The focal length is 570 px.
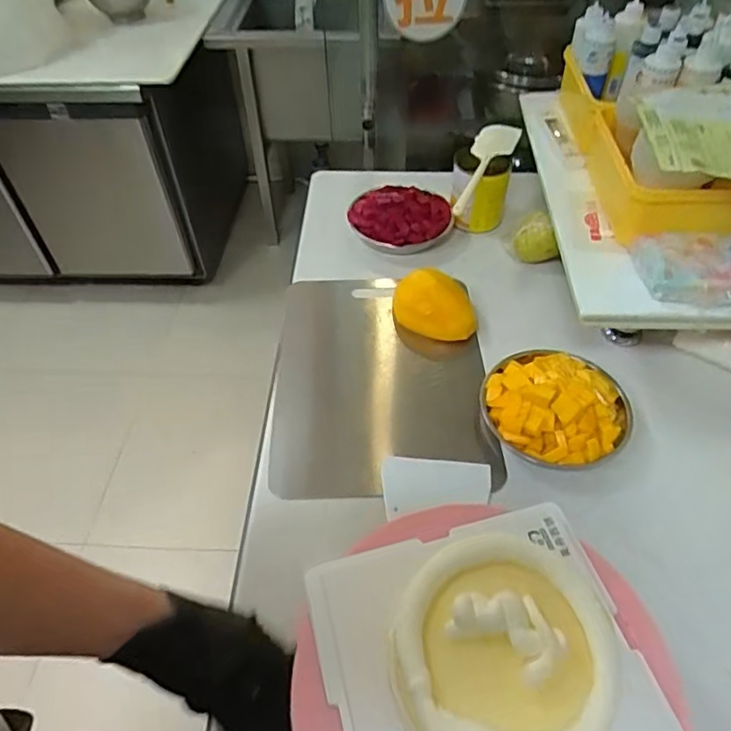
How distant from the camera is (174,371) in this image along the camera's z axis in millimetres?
2084

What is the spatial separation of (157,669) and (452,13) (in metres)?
1.089

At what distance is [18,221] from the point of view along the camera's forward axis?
6.855 feet

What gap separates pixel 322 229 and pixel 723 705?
914 millimetres

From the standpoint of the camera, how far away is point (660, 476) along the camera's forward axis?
2.371 feet

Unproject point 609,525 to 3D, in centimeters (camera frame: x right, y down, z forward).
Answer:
(29.4, 19.2, 68.7)

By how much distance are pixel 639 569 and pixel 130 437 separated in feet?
5.757

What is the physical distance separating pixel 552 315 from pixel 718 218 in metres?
0.254

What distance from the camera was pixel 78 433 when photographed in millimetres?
2021

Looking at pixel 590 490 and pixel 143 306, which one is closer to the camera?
pixel 590 490

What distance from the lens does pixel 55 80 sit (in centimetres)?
159.0

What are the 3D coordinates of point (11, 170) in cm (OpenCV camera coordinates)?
(-120.8, -66.6, 195.2)

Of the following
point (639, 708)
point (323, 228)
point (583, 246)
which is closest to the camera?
point (639, 708)

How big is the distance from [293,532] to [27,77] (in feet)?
5.252

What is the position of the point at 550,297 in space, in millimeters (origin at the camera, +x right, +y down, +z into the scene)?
(291, -108, 902)

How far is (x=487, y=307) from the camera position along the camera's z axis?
91.7 cm

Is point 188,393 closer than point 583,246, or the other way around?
point 583,246

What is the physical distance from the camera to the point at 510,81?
2.023 m

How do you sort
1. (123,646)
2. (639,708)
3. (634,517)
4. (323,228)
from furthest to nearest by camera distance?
(323,228) → (634,517) → (123,646) → (639,708)

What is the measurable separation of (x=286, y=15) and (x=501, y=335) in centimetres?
200.2

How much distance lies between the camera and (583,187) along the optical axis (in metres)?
0.846

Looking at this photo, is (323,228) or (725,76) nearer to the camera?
(725,76)

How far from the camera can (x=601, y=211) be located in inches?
31.65
